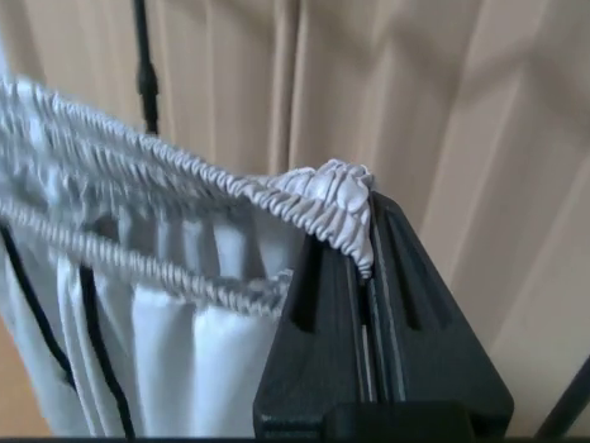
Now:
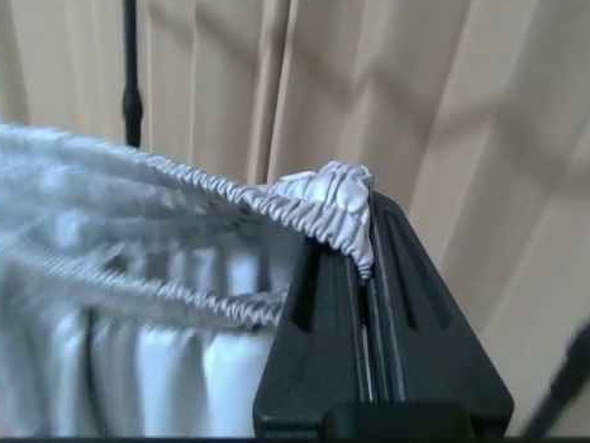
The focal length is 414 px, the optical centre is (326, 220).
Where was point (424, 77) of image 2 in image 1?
[448, 30]
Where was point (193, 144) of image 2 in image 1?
[213, 121]
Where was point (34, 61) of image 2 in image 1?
[52, 49]
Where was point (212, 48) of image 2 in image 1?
[224, 20]
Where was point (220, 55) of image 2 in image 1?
[234, 25]
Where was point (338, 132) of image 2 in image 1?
[360, 96]
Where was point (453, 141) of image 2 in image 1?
[482, 96]
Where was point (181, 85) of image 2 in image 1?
[197, 61]
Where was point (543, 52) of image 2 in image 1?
out of view
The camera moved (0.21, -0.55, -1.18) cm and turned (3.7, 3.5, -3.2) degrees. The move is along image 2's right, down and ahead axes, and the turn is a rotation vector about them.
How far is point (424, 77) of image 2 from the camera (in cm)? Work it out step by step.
In image 1: (448, 30)
Lens distortion: small
With the camera's turn undone = (448, 30) rotated by (-3.7, -3.5, 3.2) degrees = (427, 70)
Shift in y = 70 - 77 = -7 px, too small to triangulate
Depth ≈ 59.0 cm
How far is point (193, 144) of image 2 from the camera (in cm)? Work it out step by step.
In image 1: (213, 121)
Lens distortion: small
With the camera's turn undone = (213, 121) rotated by (-3.7, -3.5, 3.2) degrees = (192, 140)
Shift in y = 140 - 144 = -4 px, too small to triangulate
Depth ≈ 87.7 cm
